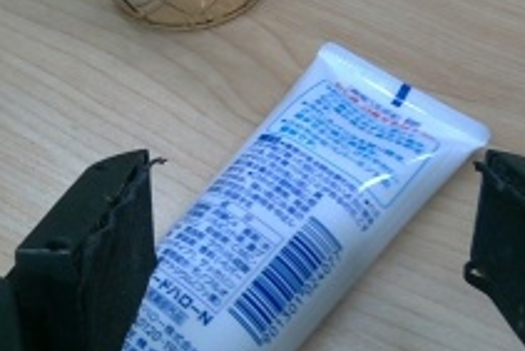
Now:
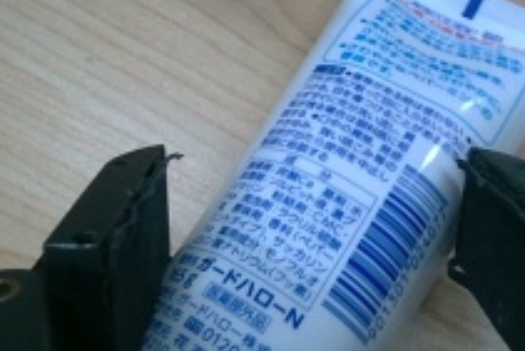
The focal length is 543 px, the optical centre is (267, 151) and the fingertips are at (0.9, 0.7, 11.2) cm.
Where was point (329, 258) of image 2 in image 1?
[238, 278]
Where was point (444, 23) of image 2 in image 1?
[374, 109]
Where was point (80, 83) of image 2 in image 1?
[67, 146]
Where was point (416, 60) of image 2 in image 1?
[339, 137]
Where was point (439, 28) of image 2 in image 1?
[368, 112]
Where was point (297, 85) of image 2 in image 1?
[243, 149]
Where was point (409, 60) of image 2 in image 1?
[333, 137]
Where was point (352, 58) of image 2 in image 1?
[287, 131]
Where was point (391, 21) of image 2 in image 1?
[328, 104]
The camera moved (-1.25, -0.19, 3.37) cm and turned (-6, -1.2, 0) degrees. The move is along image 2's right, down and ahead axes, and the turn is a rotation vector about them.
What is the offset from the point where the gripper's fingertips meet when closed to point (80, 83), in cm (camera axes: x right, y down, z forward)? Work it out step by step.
Same point in image 1: (67, 146)
Lens distortion: small
Without the rotation = (67, 146) rotated by (6, 1.2, 0) degrees = (79, 89)
Disparity in y = 89 - 83 = 6 px, too small to triangulate
Depth: about 14.7 cm
Right of the camera = (x - centre x) * depth / focal length = (80 - 267) * 14.7 / 543 = -5.1 cm
Down from the camera = (y - centre y) * depth / focal length = (83 - 151) * 14.7 / 543 = -1.8 cm
Offset = (right, down, depth) - fingertips = (-5.1, -1.8, 14.7) - (0.9, 0.7, 11.2) = (-6.0, -2.5, 3.5) cm
Between the fingers? no
